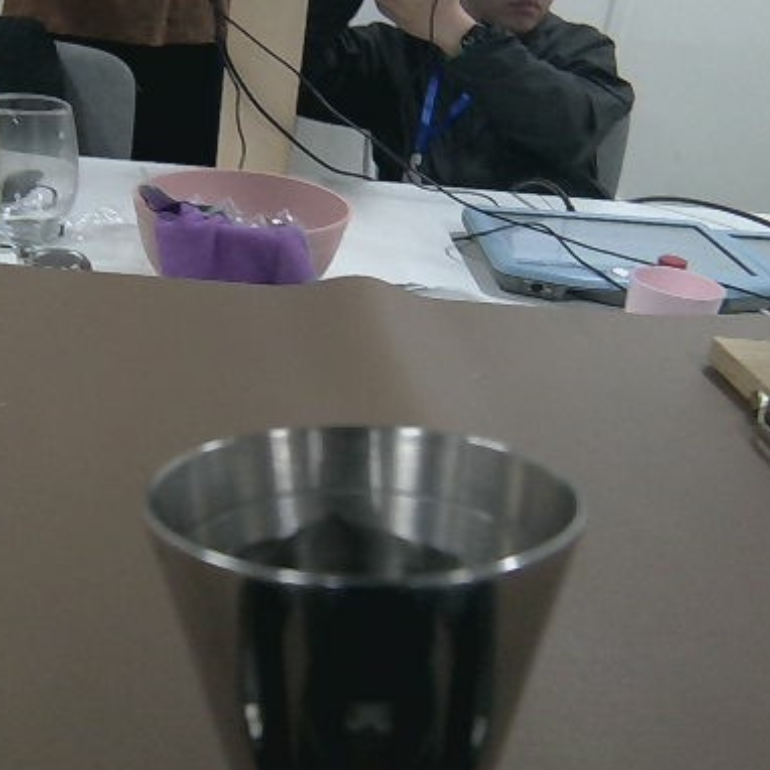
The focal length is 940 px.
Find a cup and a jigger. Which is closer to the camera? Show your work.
Cup: at (658, 289), depth ≈ 76.9 cm
Jigger: at (327, 644), depth ≈ 16.2 cm
Compare the depths: 16.2 < 76.9
Answer: jigger
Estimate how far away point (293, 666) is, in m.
0.168
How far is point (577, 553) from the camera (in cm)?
39.0
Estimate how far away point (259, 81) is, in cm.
117.5
